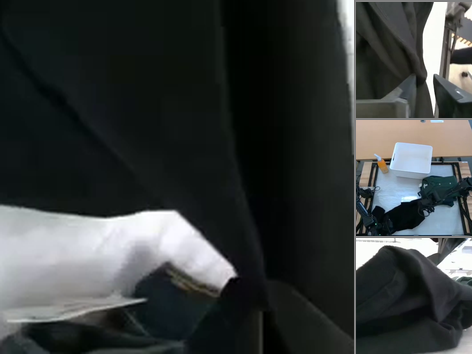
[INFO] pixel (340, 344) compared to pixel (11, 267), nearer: Pixel (340, 344)
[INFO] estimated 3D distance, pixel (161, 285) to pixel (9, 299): 62 millimeters
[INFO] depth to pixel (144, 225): 250 millimeters
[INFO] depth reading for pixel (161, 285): 243 millimeters
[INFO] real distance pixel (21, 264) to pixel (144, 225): 54 millimeters
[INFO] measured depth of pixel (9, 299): 232 millimeters
